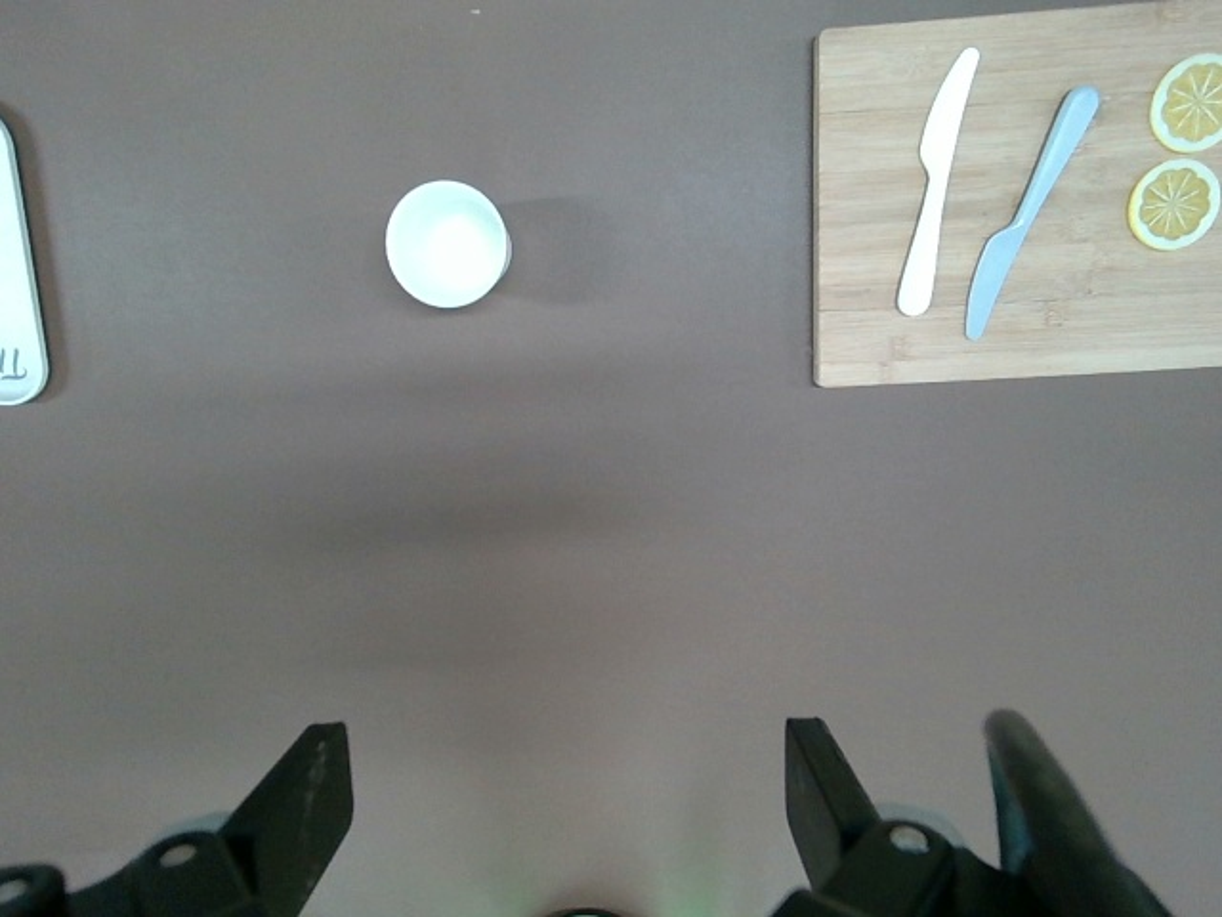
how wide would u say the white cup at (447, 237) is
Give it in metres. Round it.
0.08 m.
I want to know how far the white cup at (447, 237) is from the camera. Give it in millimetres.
465 mm.
